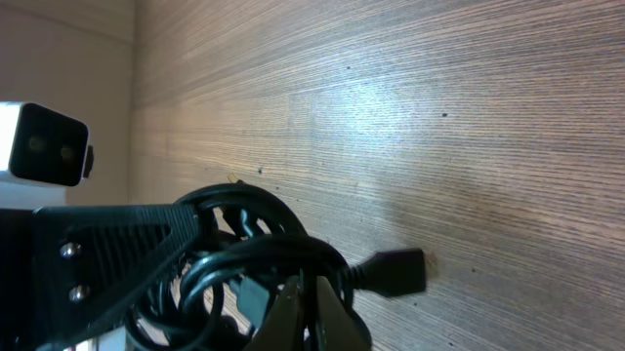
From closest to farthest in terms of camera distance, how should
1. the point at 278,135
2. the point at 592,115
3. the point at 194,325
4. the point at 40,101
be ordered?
the point at 194,325
the point at 592,115
the point at 278,135
the point at 40,101

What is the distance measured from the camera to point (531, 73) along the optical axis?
0.199 m

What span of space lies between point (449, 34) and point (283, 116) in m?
0.195

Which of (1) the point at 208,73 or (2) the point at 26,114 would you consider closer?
(2) the point at 26,114

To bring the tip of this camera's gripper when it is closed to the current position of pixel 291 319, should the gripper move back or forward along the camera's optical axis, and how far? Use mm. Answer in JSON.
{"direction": "back", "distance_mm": 29}

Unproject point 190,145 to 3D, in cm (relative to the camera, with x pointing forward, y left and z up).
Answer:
(54.9, 20.6, 5.1)

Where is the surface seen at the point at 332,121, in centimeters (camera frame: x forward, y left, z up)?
(31.8, -2.3, 5.4)

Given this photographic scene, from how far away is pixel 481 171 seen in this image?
0.220 m

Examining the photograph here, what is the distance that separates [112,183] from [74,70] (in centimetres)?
27.5

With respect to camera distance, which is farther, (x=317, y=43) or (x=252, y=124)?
(x=252, y=124)

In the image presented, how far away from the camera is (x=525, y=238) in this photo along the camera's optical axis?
0.201 metres

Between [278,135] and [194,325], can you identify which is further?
[278,135]

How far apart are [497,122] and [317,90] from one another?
177 millimetres

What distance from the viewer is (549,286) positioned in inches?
7.56

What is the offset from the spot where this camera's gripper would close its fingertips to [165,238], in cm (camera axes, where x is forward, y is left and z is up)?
(5.3, 6.7, 0.5)

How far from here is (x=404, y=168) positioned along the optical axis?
261 mm

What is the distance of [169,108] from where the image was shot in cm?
62.3

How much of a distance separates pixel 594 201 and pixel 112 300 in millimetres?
255

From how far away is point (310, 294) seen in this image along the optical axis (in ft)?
0.273

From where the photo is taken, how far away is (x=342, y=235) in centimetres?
30.9

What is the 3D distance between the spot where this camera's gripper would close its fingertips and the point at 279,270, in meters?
0.042

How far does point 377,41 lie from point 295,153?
0.472 feet

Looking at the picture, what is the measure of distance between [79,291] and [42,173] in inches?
2.97

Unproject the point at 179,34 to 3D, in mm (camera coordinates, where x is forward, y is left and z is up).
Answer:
(589, 244, 263)

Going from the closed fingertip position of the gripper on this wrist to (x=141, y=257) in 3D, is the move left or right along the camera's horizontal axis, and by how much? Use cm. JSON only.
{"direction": "left", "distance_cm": 7.8}

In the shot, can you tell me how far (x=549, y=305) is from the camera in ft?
0.630

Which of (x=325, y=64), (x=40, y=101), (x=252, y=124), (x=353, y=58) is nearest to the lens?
(x=353, y=58)
